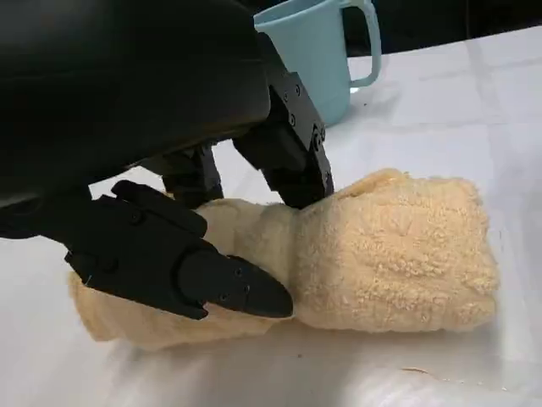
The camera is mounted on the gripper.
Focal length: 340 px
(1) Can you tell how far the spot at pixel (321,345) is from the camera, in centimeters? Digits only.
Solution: 15.5
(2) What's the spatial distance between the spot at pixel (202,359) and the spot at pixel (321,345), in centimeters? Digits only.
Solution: 6.2
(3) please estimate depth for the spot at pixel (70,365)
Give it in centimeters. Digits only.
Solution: 19.2
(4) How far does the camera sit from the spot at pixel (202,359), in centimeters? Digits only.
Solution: 17.0
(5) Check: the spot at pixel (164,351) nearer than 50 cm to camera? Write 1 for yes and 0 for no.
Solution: 1
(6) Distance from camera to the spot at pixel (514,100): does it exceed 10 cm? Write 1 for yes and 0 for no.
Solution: 1
